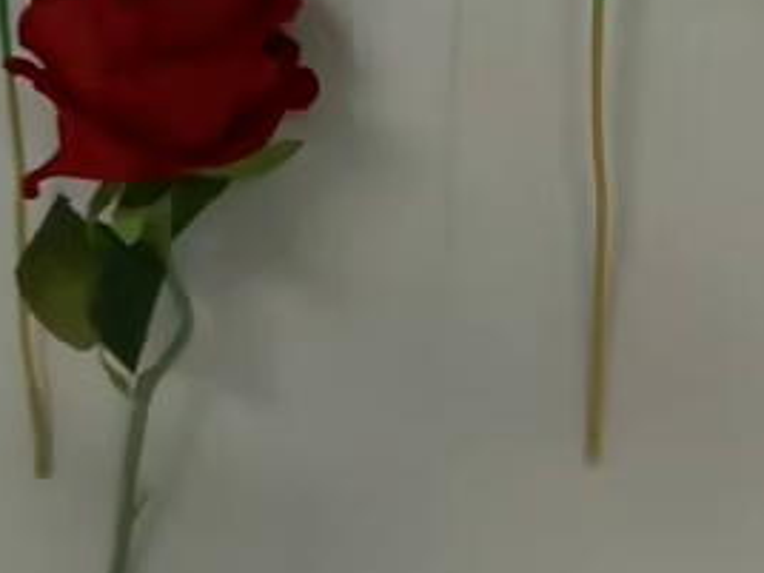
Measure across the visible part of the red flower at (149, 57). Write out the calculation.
Actual size ≈ 7.6 cm
Edges: (16, 73), (293, 40)
Size in pixels = √((293 − 16)² + (73 − 40)²) = 279 px
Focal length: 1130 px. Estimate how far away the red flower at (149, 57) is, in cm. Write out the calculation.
Depth = focal length × actual size / size in pixels = 1130 × 7.6 / 279 = 30.8 cm
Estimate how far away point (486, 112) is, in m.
0.32
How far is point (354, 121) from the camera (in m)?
0.34
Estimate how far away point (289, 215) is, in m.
0.35
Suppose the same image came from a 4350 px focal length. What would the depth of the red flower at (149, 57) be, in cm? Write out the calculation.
Depth = focal length × actual size / size in pixels = 4350 × 7.6 / 279 = 118.5 cm
